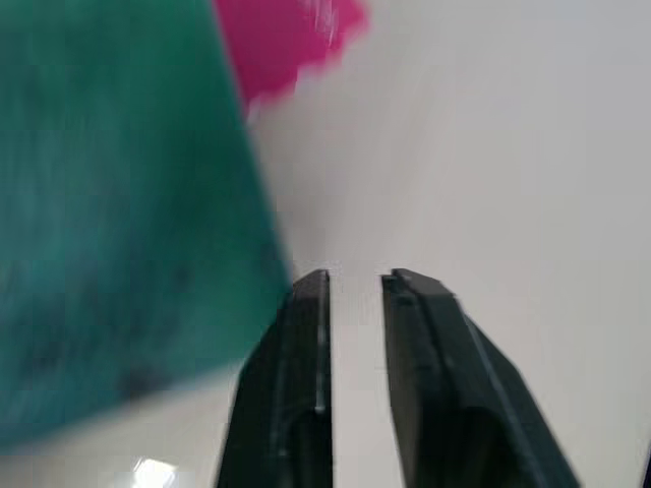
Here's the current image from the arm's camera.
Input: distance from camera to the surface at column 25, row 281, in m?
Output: 0.090 m, roughly.
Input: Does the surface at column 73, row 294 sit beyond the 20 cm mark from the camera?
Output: no
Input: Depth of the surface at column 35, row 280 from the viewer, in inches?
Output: It's roughly 3.5 in from the lens.
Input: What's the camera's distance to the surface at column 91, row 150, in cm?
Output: That's 8.5 cm.
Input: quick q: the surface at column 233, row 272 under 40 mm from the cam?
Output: no
